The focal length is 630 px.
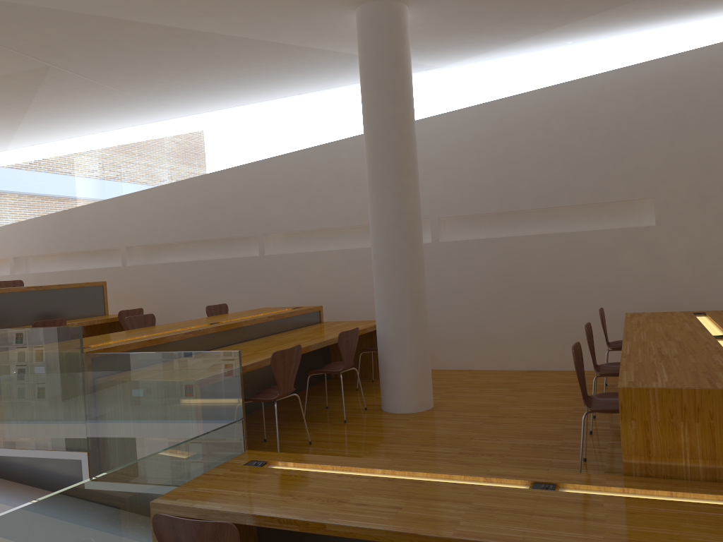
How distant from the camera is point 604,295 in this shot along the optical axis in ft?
20.0

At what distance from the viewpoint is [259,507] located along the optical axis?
2.58 metres

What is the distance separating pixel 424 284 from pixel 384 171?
96cm

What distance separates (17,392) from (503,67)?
5.32 meters

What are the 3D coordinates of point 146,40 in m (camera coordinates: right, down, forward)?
(-1.98, -2.12, 5.76)

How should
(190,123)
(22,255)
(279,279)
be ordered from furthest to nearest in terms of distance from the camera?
1. (22,255)
2. (190,123)
3. (279,279)

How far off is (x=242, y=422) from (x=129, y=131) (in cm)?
633

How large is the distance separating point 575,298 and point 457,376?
141cm

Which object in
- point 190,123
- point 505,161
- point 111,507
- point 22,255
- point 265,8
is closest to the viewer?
point 111,507

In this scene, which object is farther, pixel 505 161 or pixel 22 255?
pixel 22 255

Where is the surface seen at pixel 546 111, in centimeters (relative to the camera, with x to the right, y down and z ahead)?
(185, -159, 626)

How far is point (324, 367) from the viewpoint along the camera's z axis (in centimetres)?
517

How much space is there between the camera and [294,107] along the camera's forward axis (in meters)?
7.53

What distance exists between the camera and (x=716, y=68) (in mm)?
5656

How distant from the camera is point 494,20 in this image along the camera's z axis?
5.42m

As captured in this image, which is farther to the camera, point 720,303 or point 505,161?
point 505,161

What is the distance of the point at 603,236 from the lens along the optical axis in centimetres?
609

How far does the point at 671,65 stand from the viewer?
19.0 feet

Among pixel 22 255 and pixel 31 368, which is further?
pixel 22 255

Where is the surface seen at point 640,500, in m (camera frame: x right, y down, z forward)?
(1.07, 0.88, 2.40)

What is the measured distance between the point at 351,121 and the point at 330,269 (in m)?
1.72

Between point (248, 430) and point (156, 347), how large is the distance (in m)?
0.95

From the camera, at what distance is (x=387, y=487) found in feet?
8.91
